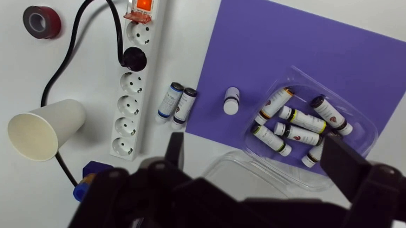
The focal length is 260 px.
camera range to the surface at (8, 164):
59.0 cm
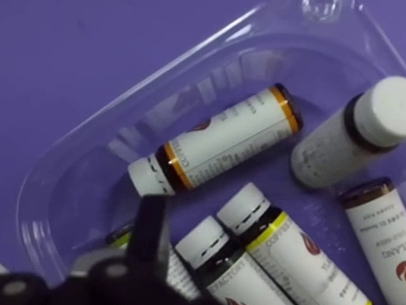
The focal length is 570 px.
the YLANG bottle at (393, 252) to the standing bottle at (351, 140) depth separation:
4.4 cm
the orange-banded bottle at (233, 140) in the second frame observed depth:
24.5 cm
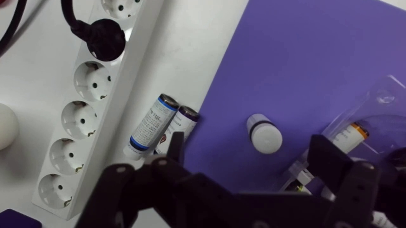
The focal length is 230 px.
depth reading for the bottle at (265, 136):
17.3 cm
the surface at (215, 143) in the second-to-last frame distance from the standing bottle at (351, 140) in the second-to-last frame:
6.9 cm
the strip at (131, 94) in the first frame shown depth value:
44.3 cm
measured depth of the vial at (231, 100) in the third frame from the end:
38.2 cm
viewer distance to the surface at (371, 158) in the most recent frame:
23.8 cm
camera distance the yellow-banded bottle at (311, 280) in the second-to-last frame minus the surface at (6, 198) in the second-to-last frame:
-3.8 cm
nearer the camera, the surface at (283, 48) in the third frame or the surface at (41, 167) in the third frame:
The surface at (283, 48) in the third frame
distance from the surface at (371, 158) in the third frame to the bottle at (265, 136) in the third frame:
14.5 cm
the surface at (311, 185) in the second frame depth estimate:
25.5 cm
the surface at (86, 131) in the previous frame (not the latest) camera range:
27.4 cm
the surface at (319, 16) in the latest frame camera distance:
23.1 cm
